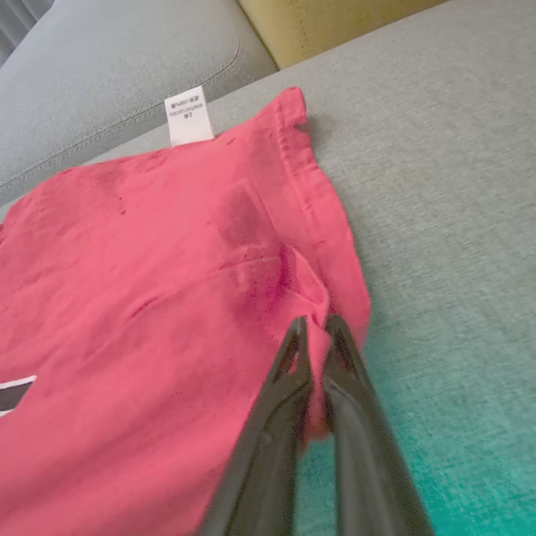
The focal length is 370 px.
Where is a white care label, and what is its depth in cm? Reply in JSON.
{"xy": [188, 120], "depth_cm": 21.8}
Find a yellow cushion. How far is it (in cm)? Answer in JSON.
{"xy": [304, 27], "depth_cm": 37.9}
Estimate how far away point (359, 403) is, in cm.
7.2
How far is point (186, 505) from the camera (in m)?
0.105
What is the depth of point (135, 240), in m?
0.178
